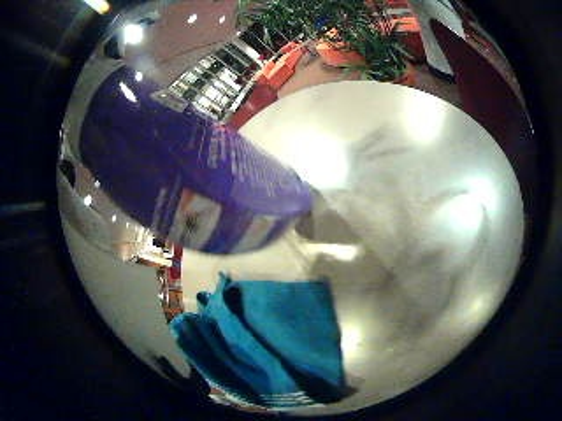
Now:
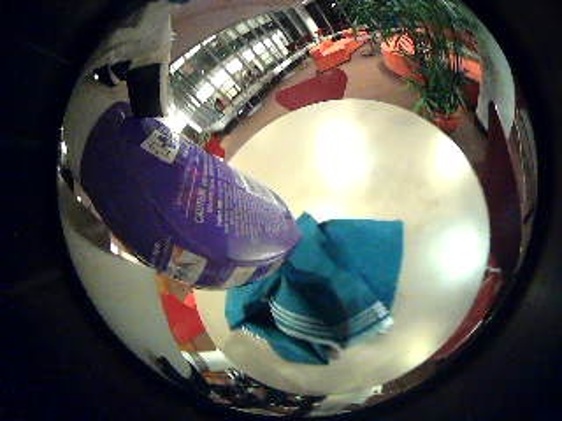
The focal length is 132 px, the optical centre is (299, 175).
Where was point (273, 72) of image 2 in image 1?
[230, 111]
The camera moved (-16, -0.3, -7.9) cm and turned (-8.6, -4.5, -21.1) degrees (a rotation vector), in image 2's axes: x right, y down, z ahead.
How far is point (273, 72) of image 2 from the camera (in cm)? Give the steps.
In image 1: (230, 111)
Lens distortion: too large to triangulate
Depth by eye ≈ 419.5 cm
